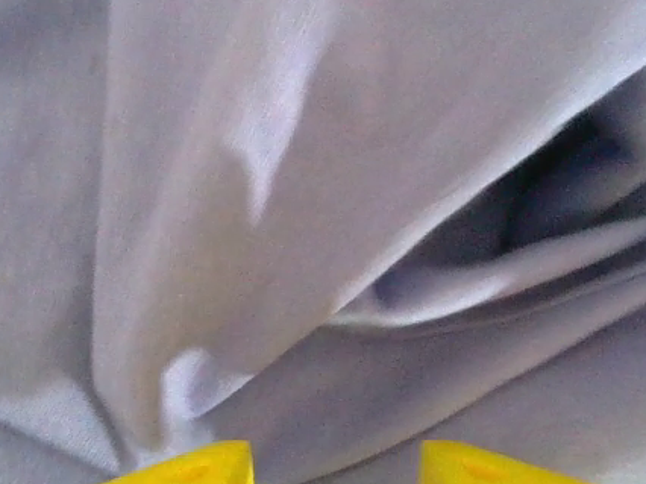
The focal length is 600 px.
At what distance from the camera does the spot at column 583, row 349 appear, in inches? Tell me briefly. -> I'd estimate 4.2 inches.
Tell me how far into the scene the spot at column 461, row 452 sits, measured from the camera. In inches, please. Tell me briefly. -> It's roughly 3.3 inches from the lens.
How far away does the spot at column 431, row 448 sit from the point where this was shot, in inches? Tell me briefly. -> The spot at column 431, row 448 sits about 3.4 inches away.
How far back from the lens is the spot at column 501, row 465, in inches? Tell me briefly. -> The spot at column 501, row 465 sits about 3.1 inches away.
